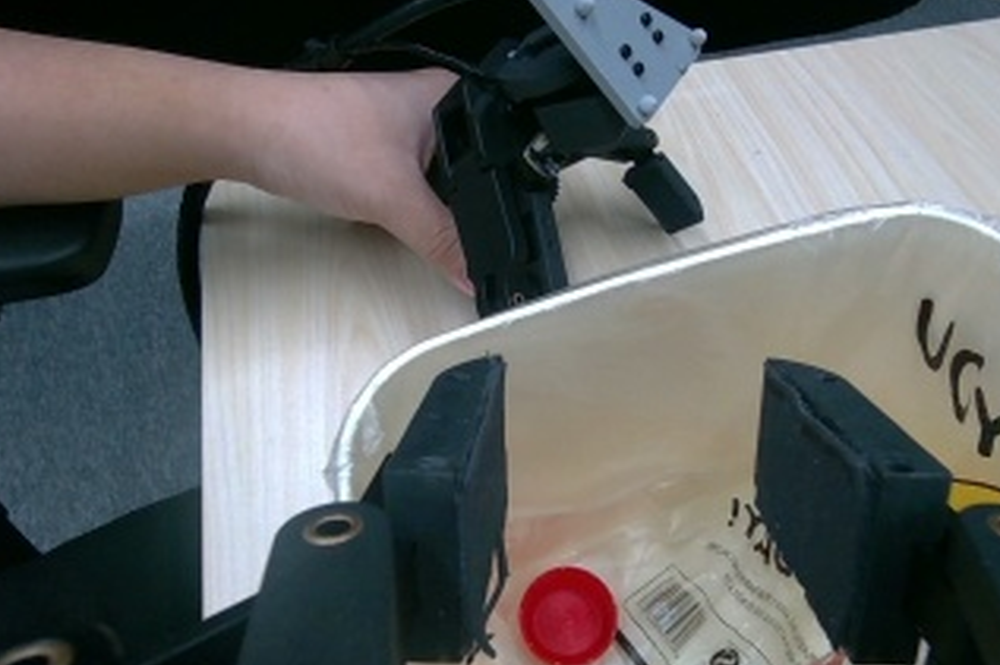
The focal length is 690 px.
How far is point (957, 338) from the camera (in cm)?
17.0
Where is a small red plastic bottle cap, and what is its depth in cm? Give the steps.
Position in the image: (566, 609)
Edges: (522, 617), (616, 617)
Size in pixels = 616 − 522 = 94 px
Real size ≈ 3.2 cm
Depth = focal length × real size / size in pixels = 690 × 3.2 / 94 = 23.5 cm
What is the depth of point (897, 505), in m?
0.07
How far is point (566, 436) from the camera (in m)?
0.18
